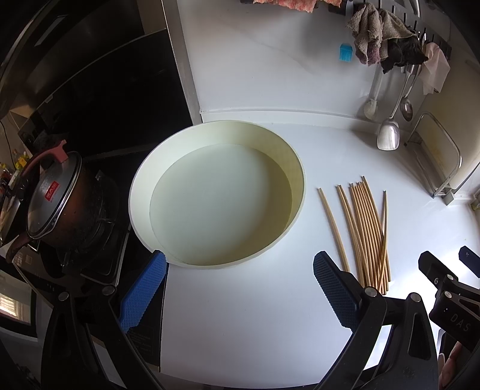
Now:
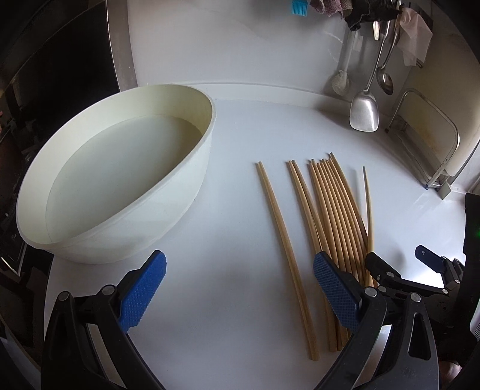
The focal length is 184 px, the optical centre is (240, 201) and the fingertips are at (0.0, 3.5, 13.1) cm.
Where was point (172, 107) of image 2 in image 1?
[249, 140]
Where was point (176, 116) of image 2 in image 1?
[253, 147]
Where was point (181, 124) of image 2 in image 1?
[260, 155]
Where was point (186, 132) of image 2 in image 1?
[266, 163]
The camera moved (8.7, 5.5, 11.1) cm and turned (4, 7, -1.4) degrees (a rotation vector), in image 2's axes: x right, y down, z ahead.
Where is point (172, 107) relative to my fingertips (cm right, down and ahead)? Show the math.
Match in image 1: (249, 140)
Lens distortion: too large to triangulate
Depth ≈ 25.6 cm
Right of the camera ≈ -10.9 cm
Down from the camera ≈ -15.1 cm
Offset = (right, down, depth) - fingertips = (-10.9, -15.1, 25.6) - (0.0, 3.5, 13.1) = (-10.9, -18.6, 12.5) cm
Between the fingers? no
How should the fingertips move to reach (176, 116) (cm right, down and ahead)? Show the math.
Match in image 1: (253, 147)
Lens distortion: too large to triangulate
Depth ≈ 26.4 cm
Right of the camera ≈ -10.3 cm
Down from the camera ≈ -13.7 cm
Offset = (right, down, depth) - fingertips = (-10.3, -13.7, 26.4) - (0.0, 3.5, 13.1) = (-10.3, -17.2, 13.3) cm
Between the fingers? no
